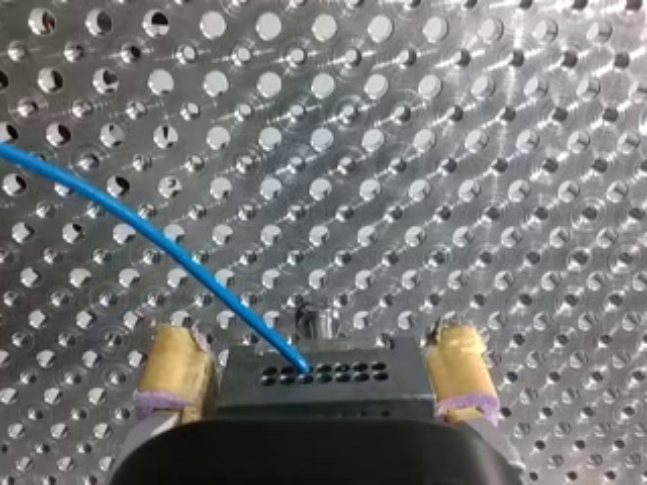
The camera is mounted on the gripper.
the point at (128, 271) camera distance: 0.298 m
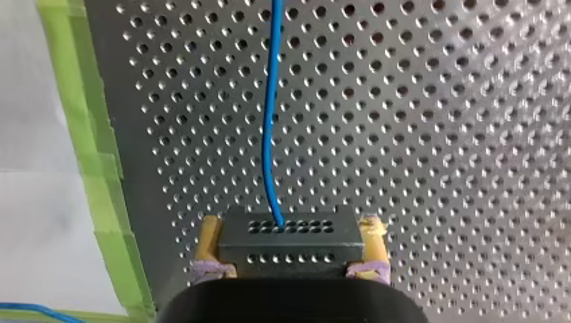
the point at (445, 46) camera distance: 0.285 m
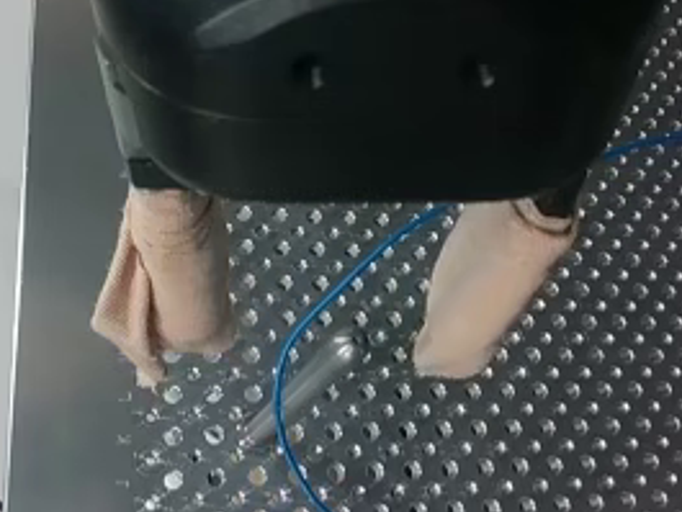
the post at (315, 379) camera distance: 0.263 m
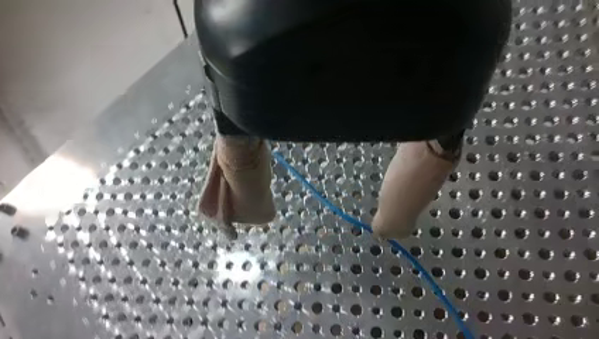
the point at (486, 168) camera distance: 0.317 m
